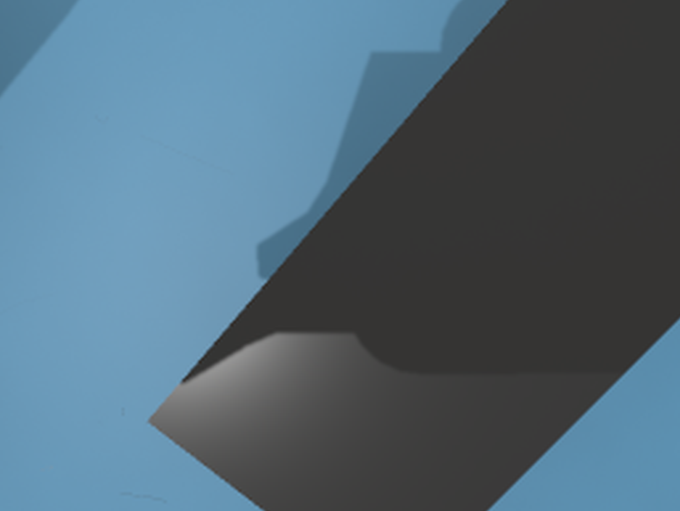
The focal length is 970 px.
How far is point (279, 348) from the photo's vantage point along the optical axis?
0.593ft

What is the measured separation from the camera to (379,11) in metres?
0.21

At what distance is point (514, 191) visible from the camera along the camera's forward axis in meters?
0.17

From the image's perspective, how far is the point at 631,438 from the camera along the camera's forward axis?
217mm

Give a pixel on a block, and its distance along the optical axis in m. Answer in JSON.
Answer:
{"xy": [514, 244], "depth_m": 0.170}

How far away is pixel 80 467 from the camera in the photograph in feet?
0.79

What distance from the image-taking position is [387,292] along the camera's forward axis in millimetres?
175
